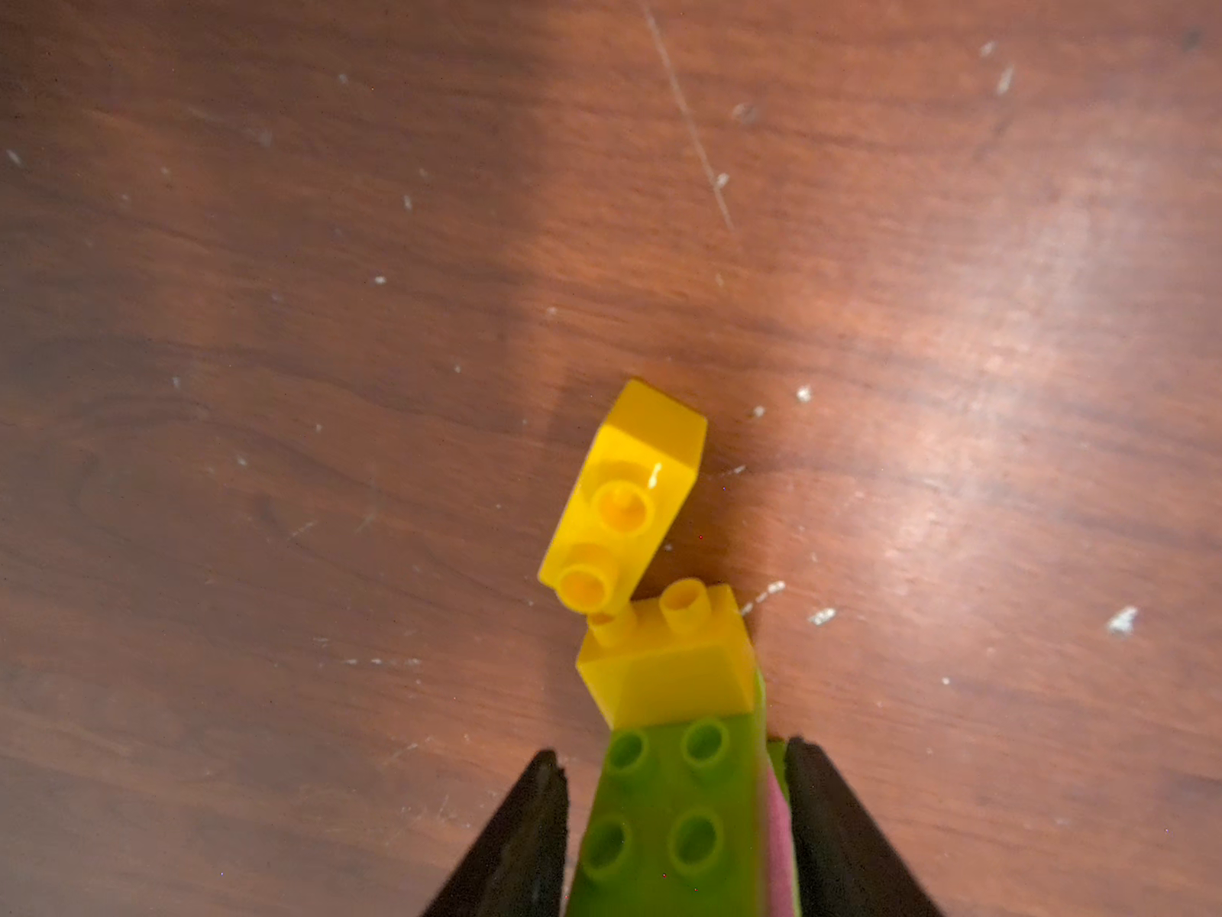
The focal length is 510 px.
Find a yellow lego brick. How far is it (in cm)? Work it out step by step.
Position in the image: (635, 482)
Endpoints: (566, 606), (675, 401)
Apparent span = sqrt((675 - 566)^2 + (606 - 401)^2) = 232 px
Real span ≈ 3.7 cm
Distance = focal length * real span / apparent span = 510 * 3.7 / 232 = 8.1 cm
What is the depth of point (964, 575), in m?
0.100
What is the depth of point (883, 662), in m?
0.114
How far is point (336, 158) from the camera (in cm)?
8.2
